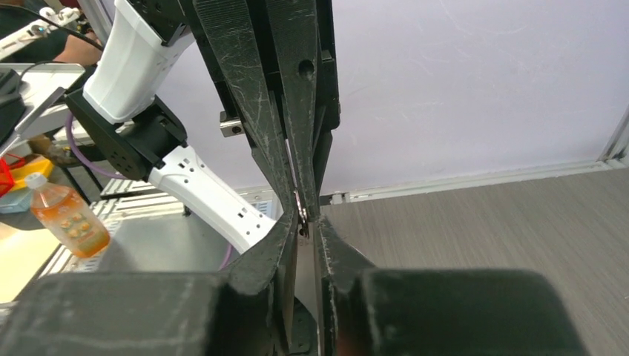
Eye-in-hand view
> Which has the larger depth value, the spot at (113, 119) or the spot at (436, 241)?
The spot at (436, 241).
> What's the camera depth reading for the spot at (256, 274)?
About 7.8 centimeters.
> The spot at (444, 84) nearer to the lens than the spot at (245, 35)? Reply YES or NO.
NO.
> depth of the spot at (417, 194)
About 71.0 centimeters.
